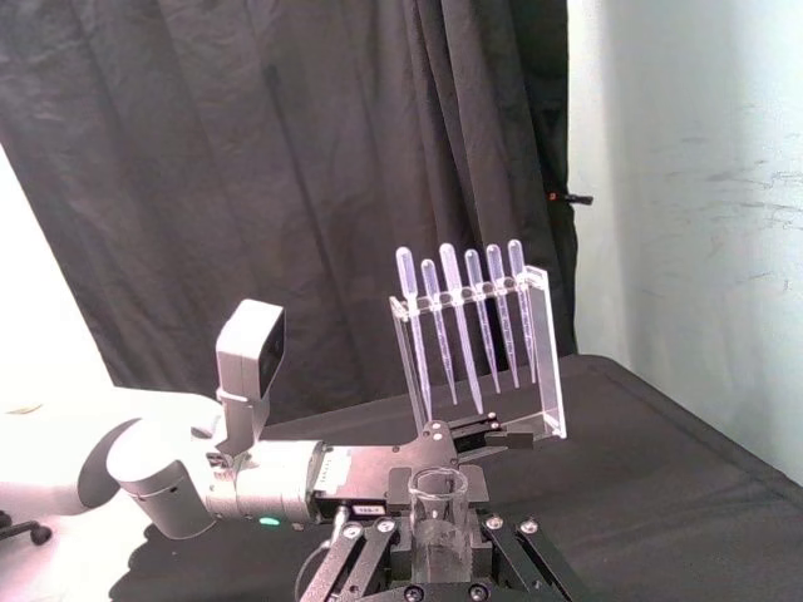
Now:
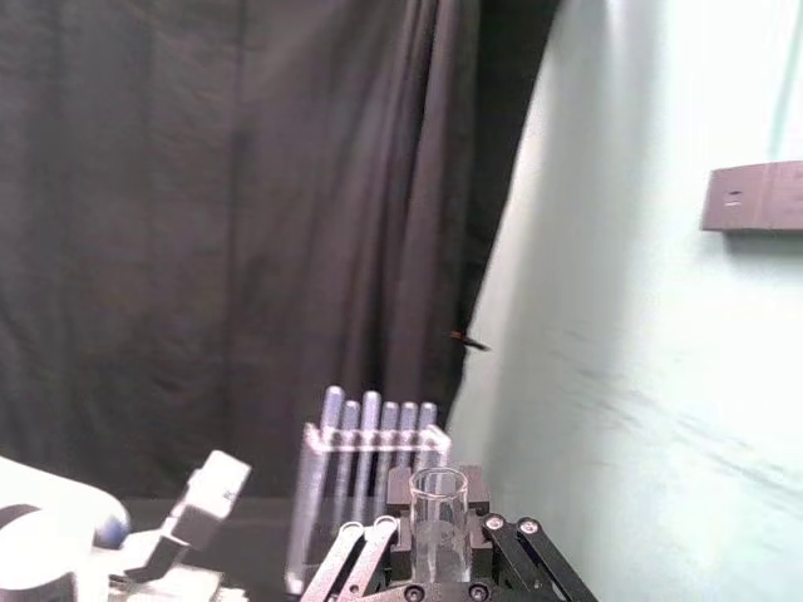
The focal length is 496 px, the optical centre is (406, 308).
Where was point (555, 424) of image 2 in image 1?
[694, 252]
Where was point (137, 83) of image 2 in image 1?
[164, 58]
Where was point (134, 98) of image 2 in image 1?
[167, 74]
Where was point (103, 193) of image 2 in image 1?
[176, 176]
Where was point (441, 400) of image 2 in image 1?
[549, 260]
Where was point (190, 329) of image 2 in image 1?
[292, 275]
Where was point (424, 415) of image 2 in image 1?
[513, 256]
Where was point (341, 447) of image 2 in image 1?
[429, 307]
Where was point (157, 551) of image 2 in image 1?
[229, 418]
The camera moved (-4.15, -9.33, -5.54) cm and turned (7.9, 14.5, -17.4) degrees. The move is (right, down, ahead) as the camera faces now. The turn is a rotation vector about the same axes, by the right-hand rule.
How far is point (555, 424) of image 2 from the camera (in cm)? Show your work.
Same point in image 1: (694, 252)
Lens distortion: small
Without the rotation = (694, 252) rotated by (-7.9, -14.5, 17.4) degrees = (541, 384)
Shift in y = 384 - 424 = -40 px
Pixels from centre = 384 - 308 = 76 px
Depth = (focal length × move down - pixels from centre × move ahead) / shift = (496 × (-9.33) - 76 × (-5.54)) / (-40) = (-4627.68 - (-421.04)) / (-40) = -4206.64 / (-40) = 105.2 cm
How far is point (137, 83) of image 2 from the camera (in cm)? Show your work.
Same point in image 1: (164, 58)
Lens distortion: small
Without the rotation = (164, 58) rotated by (-7.9, -14.5, 17.4) degrees = (100, 26)
Shift in y = 26 - 83 = -57 px
Pixels from centre = 26 - 308 = -282 px
Depth = (focal length × move down - pixels from centre × move ahead) / shift = (496 × (-9.33) - (-282) × (-5.54)) / (-57) = (-4627.68 - 1562.28) / (-57) = -6189.96 / (-57) = 108.6 cm
